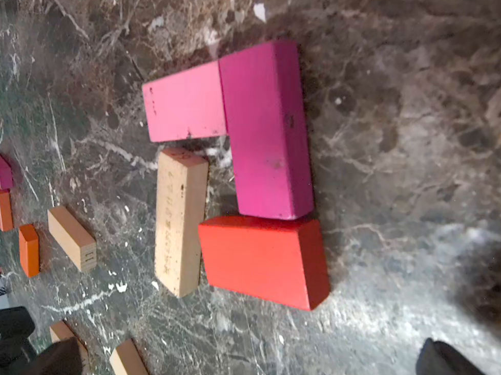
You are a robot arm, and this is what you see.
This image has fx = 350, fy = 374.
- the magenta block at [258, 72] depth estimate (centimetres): 12
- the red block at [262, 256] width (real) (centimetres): 3
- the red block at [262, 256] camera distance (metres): 0.14
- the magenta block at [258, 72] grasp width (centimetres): 3
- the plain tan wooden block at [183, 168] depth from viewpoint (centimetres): 17
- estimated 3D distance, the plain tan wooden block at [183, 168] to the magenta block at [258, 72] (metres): 0.06
